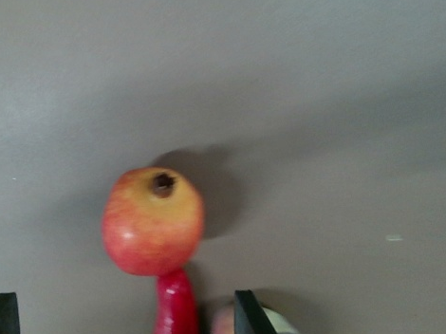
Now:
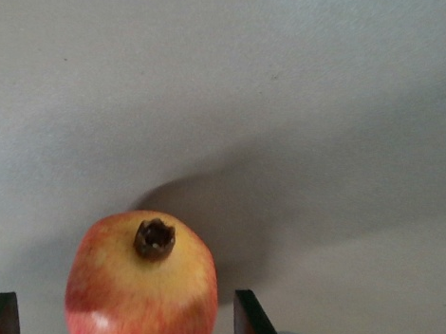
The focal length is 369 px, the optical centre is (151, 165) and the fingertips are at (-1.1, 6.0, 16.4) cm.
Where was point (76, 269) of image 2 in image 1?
[111, 200]
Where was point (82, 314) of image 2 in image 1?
[114, 227]
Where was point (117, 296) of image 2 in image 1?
[137, 217]
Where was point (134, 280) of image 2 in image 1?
[148, 208]
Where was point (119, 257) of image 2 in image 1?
[139, 194]
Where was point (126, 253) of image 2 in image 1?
[144, 192]
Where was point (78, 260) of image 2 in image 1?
[113, 195]
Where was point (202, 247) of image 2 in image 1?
[195, 193]
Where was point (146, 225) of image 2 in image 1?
[158, 175]
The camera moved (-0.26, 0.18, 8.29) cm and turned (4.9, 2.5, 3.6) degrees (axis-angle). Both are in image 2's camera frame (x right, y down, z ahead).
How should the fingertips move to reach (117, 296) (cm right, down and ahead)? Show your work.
Match in image 1: (137, 217)
Lens distortion: small
Corrected for the turn = (137, 217) rotated by (-4.9, -2.5, -3.6) degrees = (125, 251)
Disparity in y = 251 - 296 = -45 px
Pixels from centre = 251 - 165 = 86 px
Depth = (focal length * move down - pixels from centre * move ahead) / disparity = (369 * 0.18 - 86 * 8.29) / (-45) = (66.42 - 712.94) / (-45) = -646.52 / (-45) = 14.4 cm
Right of the camera = (x - centre x) * depth / focal length = (117 - 151) * 14.4 / 369 = -1.3 cm
Down from the camera = (y - centre y) * depth / focal length = (296 - 165) * 14.4 / 369 = 5.1 cm
Offset = (right, down, depth) - fingertips = (-1.3, 5.1, 14.4) - (-1.1, 6.0, 16.4) = (-0.2, -0.9, -2.0) cm
Would closing now pinch that exact spot? maybe
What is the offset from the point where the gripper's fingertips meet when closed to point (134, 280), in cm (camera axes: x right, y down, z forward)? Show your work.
Match in image 1: (148, 208)
Lens distortion: small
Corrected for the turn = (148, 208) rotated by (-4.9, -2.5, -3.6) degrees = (135, 241)
Disparity in y = 241 - 280 = -39 px
Pixels from centre = 241 - 165 = 76 px
Depth = (focal length * move down - pixels from centre * move ahead) / disparity = (369 * 0.18 - 76 * 8.29) / (-39) = (66.42 - 630.04) / (-39) = -563.62 / (-39) = 14.5 cm
Right of the camera = (x - centre x) * depth / focal length = (134 - 151) * 14.5 / 369 = -0.7 cm
Down from the camera = (y - centre y) * depth / focal length = (280 - 165) * 14.5 / 369 = 4.5 cm
Offset = (right, down, depth) - fingertips = (-0.7, 4.5, 14.5) - (-1.1, 6.0, 16.4) = (0.4, -1.5, -1.9) cm
Would closing now pinch that exact spot? maybe
